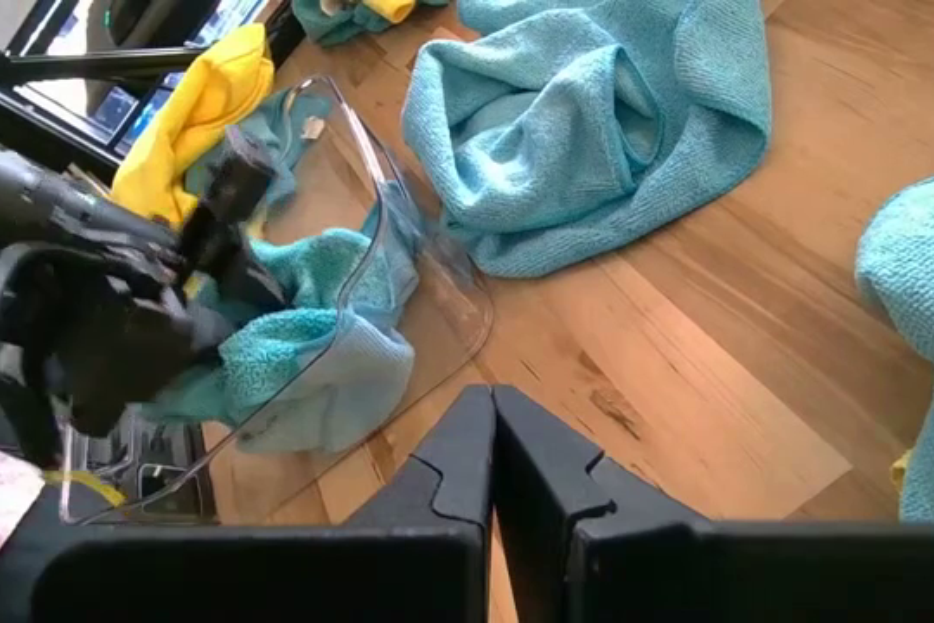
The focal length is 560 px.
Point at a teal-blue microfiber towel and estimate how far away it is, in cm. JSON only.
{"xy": [588, 118], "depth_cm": 27.5}
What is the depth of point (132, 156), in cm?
50.5
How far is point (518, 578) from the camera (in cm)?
8.4
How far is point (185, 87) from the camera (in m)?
0.475
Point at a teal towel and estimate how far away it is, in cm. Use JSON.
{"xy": [331, 28], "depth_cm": 53.8}
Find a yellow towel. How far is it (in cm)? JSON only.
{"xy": [222, 89], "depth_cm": 47.0}
